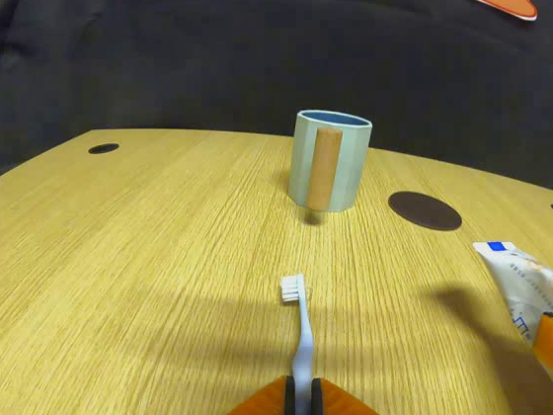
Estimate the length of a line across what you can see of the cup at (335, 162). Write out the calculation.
Physical size ≈ 7.4 cm
Edges: (292, 155), (363, 167)
Size in pixels = √((363 - 292)² + (167 - 155)²) = 72 px
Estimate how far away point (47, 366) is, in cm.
14.3
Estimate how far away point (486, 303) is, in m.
0.238
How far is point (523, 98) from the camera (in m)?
0.425
